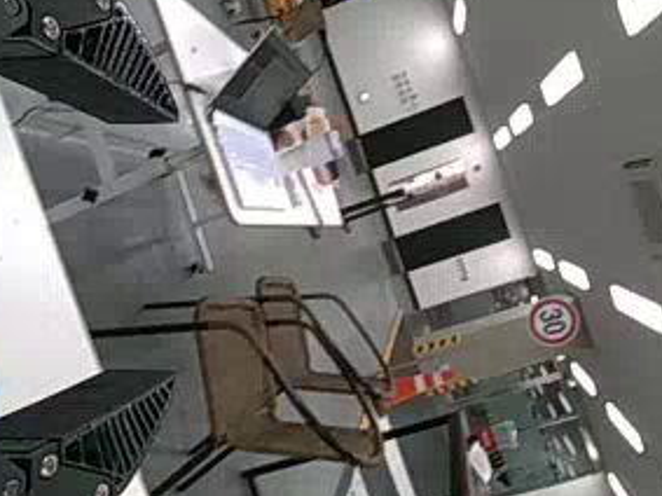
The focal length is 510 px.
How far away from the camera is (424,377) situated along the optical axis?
4.771m

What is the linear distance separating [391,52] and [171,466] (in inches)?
311.47

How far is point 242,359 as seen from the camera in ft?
5.142

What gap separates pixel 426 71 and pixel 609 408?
620.4cm

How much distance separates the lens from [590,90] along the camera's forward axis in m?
4.410

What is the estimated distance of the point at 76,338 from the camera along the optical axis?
490 millimetres

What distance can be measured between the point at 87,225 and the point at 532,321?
157.28 inches

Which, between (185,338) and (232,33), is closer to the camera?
(185,338)

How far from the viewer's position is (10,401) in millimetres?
403

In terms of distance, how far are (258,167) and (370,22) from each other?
25.591 ft

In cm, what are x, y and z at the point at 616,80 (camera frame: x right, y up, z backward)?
(225.6, 132.6, -386.8)

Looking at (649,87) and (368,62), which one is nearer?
(649,87)

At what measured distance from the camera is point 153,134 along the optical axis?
2.483m

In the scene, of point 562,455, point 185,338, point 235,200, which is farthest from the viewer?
point 562,455

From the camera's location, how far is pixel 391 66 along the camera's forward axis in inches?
332.88

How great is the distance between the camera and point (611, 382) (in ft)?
23.574

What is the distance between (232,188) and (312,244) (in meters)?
3.529

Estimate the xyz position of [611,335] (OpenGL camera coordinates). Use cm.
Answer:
(362.9, -113.4, -636.9)

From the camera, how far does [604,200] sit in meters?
4.970

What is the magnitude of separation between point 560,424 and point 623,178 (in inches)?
293.43

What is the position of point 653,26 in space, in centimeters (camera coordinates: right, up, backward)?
(203.8, 139.9, -306.7)

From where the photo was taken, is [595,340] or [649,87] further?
[595,340]

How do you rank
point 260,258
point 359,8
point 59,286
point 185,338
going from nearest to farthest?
point 59,286 → point 185,338 → point 260,258 → point 359,8
